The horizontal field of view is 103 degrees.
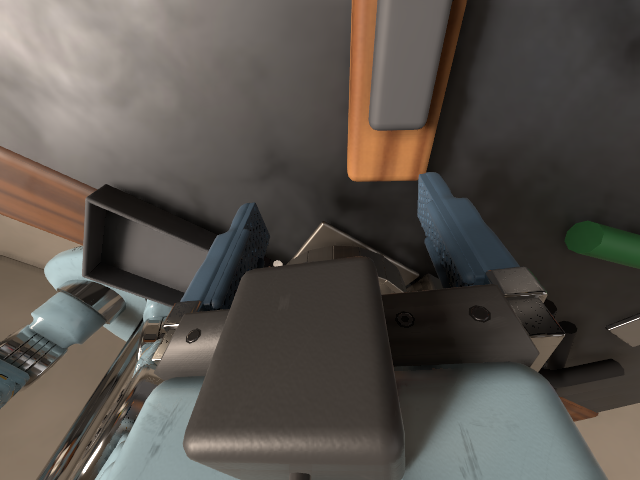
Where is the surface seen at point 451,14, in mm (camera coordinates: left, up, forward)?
(-58, 99, 112)

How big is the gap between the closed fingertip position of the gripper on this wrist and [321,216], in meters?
0.05

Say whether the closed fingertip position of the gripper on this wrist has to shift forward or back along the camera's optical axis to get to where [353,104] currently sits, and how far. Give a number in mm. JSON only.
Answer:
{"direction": "back", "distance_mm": 19}

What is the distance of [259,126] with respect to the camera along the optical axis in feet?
0.55

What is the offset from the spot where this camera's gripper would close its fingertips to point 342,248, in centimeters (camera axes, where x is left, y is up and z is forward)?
(-0.8, -2.6, 4.8)

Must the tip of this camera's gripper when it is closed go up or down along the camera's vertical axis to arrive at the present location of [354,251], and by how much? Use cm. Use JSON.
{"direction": "down", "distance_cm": 2.8}

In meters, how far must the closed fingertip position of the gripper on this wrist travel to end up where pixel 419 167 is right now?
0.06

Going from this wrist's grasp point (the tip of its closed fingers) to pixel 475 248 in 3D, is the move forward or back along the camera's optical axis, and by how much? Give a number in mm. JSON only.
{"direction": "back", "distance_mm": 66}

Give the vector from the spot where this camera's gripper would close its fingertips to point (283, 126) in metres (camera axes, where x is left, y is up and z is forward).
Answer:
(0.034, 0.054, 0.009)

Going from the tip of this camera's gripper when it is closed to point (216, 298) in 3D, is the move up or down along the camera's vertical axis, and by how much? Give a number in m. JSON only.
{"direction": "down", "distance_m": 0.043}

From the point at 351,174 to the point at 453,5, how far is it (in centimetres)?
8.8

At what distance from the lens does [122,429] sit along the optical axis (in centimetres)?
20.3

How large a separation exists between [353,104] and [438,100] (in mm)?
44

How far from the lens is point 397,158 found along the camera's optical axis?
0.15 metres

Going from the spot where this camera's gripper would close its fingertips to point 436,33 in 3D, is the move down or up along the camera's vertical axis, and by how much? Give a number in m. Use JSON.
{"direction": "up", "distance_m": 0.068}

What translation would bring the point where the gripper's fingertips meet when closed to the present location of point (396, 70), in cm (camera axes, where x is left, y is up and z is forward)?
(-2.5, 5.9, -3.9)

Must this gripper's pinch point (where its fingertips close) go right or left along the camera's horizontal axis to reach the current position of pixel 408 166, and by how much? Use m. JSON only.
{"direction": "right", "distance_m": 0.044}

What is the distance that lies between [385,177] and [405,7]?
3.16 inches

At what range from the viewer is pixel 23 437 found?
0.98 meters

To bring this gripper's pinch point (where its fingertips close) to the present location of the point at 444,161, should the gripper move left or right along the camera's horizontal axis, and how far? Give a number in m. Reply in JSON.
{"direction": "right", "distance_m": 0.076}
